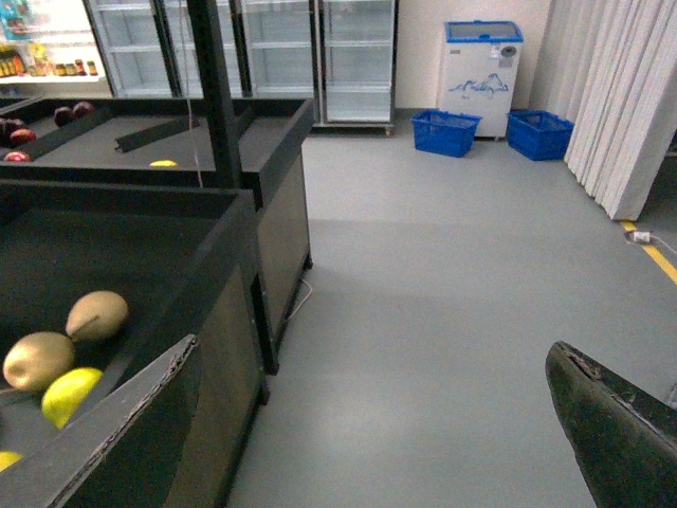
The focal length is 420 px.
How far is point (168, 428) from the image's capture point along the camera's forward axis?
0.272 feet

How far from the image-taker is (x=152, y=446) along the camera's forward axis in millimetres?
78

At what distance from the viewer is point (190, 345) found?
93 millimetres

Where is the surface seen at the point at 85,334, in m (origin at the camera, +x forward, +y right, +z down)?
(0.645, -0.392, 0.117)

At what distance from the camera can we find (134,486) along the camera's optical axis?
74 millimetres

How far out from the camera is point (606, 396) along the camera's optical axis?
79 millimetres

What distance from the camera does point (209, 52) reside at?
2.647ft

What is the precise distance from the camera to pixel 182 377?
87 millimetres

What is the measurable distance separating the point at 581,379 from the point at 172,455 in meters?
0.085

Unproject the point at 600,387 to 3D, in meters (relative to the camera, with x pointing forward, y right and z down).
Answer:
(0.081, 0.051, 0.025)

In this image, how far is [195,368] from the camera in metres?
0.095

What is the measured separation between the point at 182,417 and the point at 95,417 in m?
0.020

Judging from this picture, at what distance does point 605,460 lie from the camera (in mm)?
80

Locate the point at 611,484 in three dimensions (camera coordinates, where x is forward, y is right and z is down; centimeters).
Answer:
(7.9, 5.2, 4.3)
